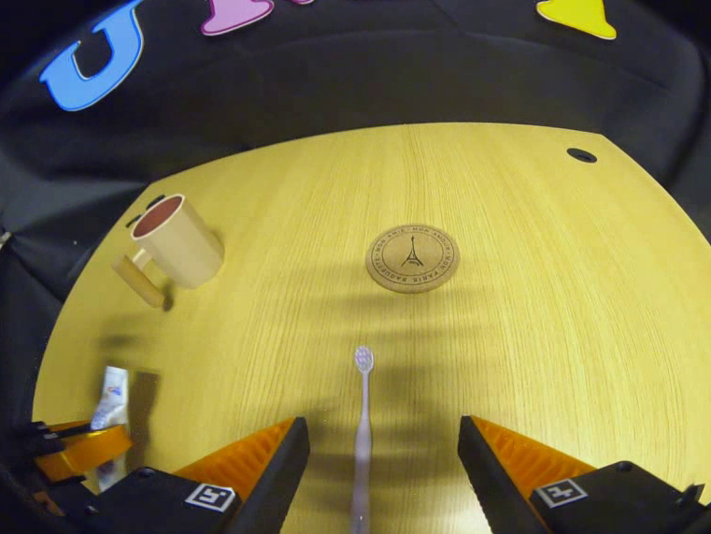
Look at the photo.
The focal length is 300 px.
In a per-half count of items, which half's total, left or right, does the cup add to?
left
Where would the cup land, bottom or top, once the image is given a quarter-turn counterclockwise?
bottom
